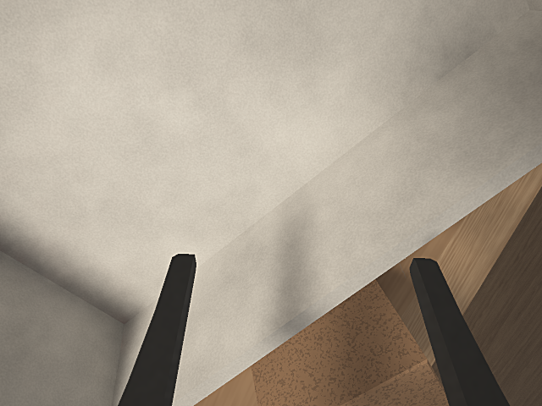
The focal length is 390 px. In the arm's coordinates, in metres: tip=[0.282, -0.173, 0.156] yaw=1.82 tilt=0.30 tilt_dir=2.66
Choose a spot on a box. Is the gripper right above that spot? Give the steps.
Box: at (350, 360)
Spot straight below the gripper: (257, 154)
Gap right in the image ~ 0.034 m
Gap up in the image ~ -0.079 m
Image right, in the arm's axes = (cos(yaw), sin(yaw)) = (cos(1.82), sin(1.82)) = (-0.247, 0.969)
Image up, in the arm's axes = (-sin(yaw), cos(yaw)) = (-0.969, -0.247)
Move = gap right * image right + gap up * image up = 0.034 * (-0.247, 0.969) + (-0.079) * (-0.969, -0.247) = (0.068, 0.052) m
Goal = tip + move = (0.282, -0.173) + (0.068, 0.052) = (0.350, -0.121) m
Distance to move = sqrt(0.068**2 + 0.052**2) = 0.086 m
Lined up (within 0.02 m)? 0.086 >= 0.02, so no
